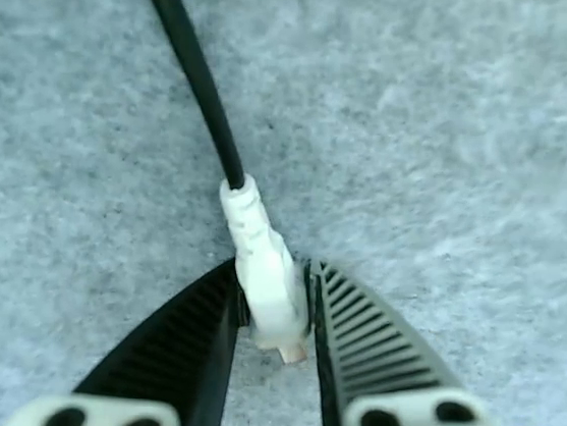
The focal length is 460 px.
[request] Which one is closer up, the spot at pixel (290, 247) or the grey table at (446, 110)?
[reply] grey table at (446, 110)
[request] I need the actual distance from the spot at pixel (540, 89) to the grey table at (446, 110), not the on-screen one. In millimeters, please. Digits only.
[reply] 17
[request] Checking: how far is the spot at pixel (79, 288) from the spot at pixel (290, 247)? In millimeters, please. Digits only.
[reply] 62
